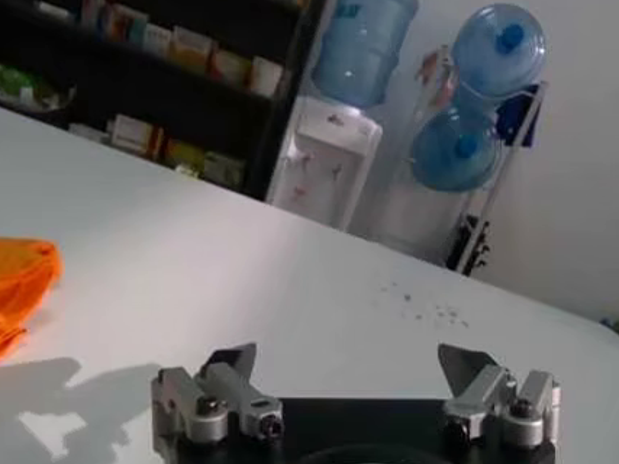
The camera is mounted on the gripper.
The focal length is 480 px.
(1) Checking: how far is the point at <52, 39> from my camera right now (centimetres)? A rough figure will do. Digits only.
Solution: 190
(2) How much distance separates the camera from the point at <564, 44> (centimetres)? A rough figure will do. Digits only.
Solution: 170
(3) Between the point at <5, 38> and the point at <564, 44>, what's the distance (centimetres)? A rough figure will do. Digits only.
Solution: 215
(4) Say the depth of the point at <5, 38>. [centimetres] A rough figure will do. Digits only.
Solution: 192
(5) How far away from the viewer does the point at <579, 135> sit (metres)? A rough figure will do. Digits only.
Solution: 1.81
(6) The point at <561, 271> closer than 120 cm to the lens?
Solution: No.
